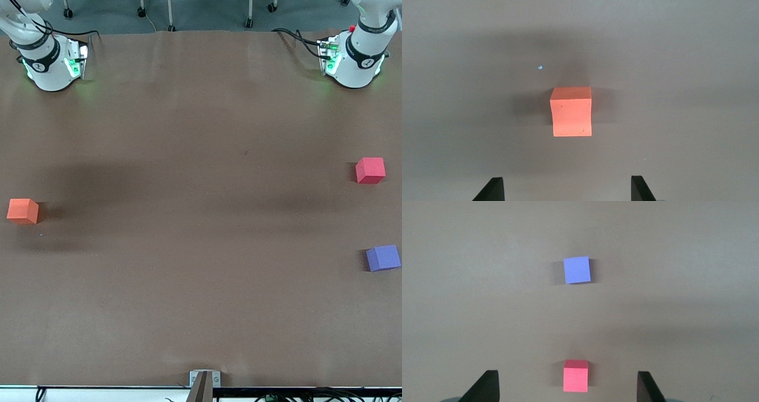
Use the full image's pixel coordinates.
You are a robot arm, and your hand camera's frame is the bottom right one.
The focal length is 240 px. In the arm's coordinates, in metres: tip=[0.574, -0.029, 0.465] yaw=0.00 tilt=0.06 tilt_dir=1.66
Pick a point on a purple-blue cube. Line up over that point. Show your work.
Purple-blue cube: pixel (577, 269)
Where the gripper would land: (580, 314)
Error right in the image ≈ -0.004 m
Error up in the image ≈ 0.113 m
Image right, in the arm's axes = (cos(yaw), sin(yaw)) = (cos(0.00), sin(0.00)) = (1.000, 0.000)
Image up, in the arm's axes = (-sin(yaw), cos(yaw)) = (0.000, 1.000)
Move = error right × image right + error up × image up = -0.004 × (1.000, 0.000) + 0.113 × (0.000, 1.000) = (-0.004, 0.113) m
Target = tip + move = (0.574, -0.029) + (-0.004, 0.113) = (0.570, 0.084) m
Length of the move = √((-0.004)² + 0.113²) = 0.113 m
Lined up to begin with (within 0.02 m)? 0.113 ≥ 0.02, so no
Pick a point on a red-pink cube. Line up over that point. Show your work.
Red-pink cube: pixel (575, 376)
Where the gripper would land: (580, 314)
Error right in the image ≈ -0.013 m
Error up in the image ≈ -0.151 m
Image right, in the arm's axes = (cos(yaw), sin(yaw)) = (cos(0.00), sin(0.00)) = (1.000, 0.000)
Image up, in the arm's axes = (-sin(yaw), cos(yaw)) = (0.000, 1.000)
Move = error right × image right + error up × image up = -0.013 × (1.000, 0.000) + (-0.151) × (0.000, 1.000) = (-0.013, -0.151) m
Target = tip + move = (0.574, -0.029) + (-0.013, -0.151) = (0.561, -0.180) m
Length of the move = √((-0.013)² + (-0.151)²) = 0.152 m
Lined up to begin with (within 0.02 m)? 0.152 ≥ 0.02, so no
